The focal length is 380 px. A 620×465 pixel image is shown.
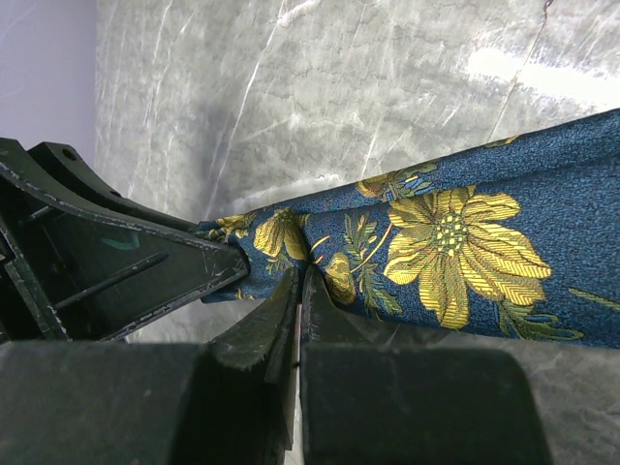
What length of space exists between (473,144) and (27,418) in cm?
10.3

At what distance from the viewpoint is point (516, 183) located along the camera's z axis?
85 mm

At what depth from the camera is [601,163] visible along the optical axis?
7.4 cm

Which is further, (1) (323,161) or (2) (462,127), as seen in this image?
(1) (323,161)

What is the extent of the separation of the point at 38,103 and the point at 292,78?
0.483 metres

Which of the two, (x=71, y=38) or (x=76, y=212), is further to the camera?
(x=71, y=38)

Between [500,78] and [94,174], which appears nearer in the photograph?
[500,78]

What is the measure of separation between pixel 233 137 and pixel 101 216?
78 millimetres

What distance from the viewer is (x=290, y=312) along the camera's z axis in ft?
0.326

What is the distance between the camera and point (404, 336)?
125mm

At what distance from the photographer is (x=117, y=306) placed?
16.7 centimetres

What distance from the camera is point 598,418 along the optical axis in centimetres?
8.4

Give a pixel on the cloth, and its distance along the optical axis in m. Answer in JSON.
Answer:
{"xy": [455, 242], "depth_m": 0.093}

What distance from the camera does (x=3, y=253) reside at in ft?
0.496

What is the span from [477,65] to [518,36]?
1.1 cm

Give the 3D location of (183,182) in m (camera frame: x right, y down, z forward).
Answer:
(-0.093, -0.033, 0.264)

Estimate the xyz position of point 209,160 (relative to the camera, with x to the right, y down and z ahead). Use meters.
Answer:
(-0.065, -0.042, 0.228)

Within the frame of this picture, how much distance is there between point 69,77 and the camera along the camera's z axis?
48.4 centimetres
